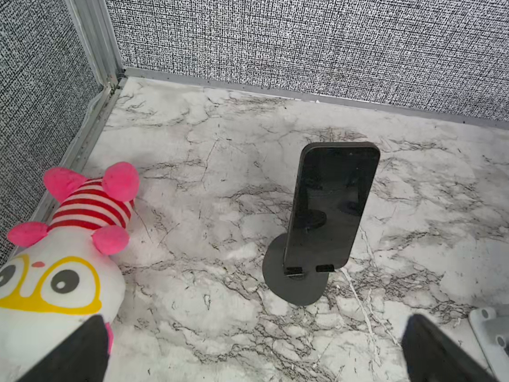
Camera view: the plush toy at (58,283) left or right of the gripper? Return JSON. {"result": "left"}
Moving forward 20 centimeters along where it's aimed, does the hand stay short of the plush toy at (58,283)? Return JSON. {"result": false}
